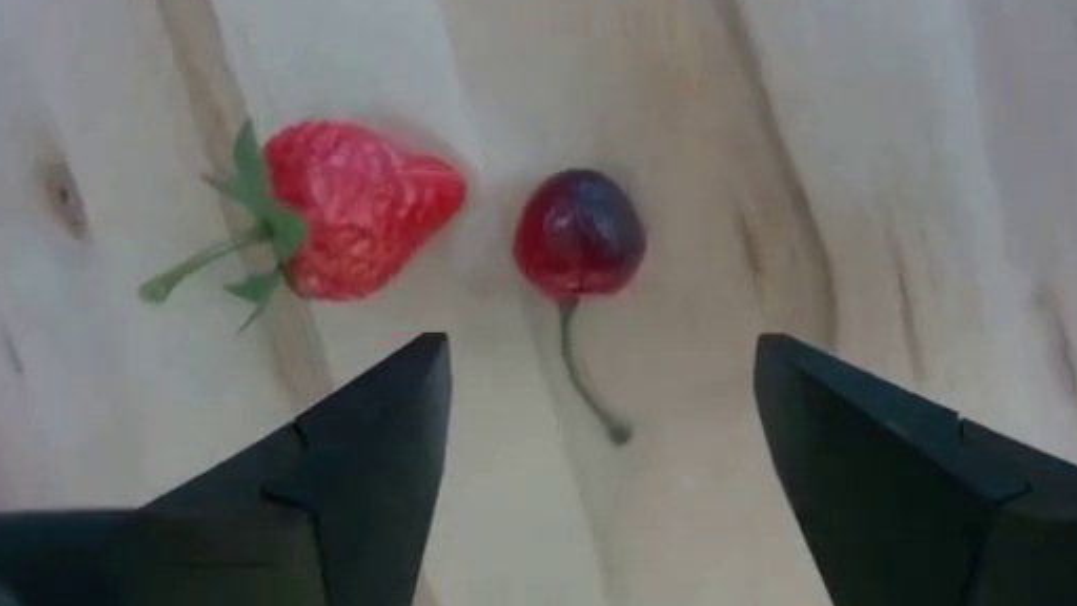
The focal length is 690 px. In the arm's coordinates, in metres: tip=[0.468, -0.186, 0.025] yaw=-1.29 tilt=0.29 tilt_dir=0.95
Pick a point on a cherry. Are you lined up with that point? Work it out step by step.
Cherry: pixel (581, 234)
Spot straight below the gripper: (632, 325)
Error right in the image ≈ -0.007 m
Error up in the image ≈ 0.020 m
Image right, in the arm's axes = (cos(yaw), sin(yaw)) = (cos(-1.29), sin(-1.29)) = (0.277, -0.961)
Image up, in the arm's axes = (-sin(yaw), cos(yaw)) = (0.961, 0.277)
Move = error right × image right + error up × image up = -0.007 × (0.277, -0.961) + 0.020 × (0.961, 0.277) = (0.017, 0.012) m
Goal = tip + move = (0.468, -0.186) + (0.017, 0.012) = (0.485, -0.174) m
Length of the move = √(0.017² + 0.012²) = 0.021 m
Lined up (within 0.02 m)? 0.021 ≥ 0.02, so no
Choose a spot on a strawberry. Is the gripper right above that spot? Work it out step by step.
Strawberry: pixel (360, 209)
Spot straight below the gripper: (632, 325)
Error right in the image ≈ -0.042 m
Error up in the image ≈ 0.024 m
Image right, in the arm's axes = (cos(yaw), sin(yaw)) = (cos(-1.29), sin(-1.29)) = (0.277, -0.961)
Image up, in the arm's axes = (-sin(yaw), cos(yaw)) = (0.961, 0.277)
Move = error right × image right + error up × image up = -0.042 × (0.277, -0.961) + 0.024 × (0.961, 0.277) = (0.011, 0.047) m
Goal = tip + move = (0.468, -0.186) + (0.011, 0.047) = (0.479, -0.139) m
Length of the move = √(0.011² + 0.047²) = 0.048 m
Lined up (within 0.02 m)? 0.048 ≥ 0.02, so no
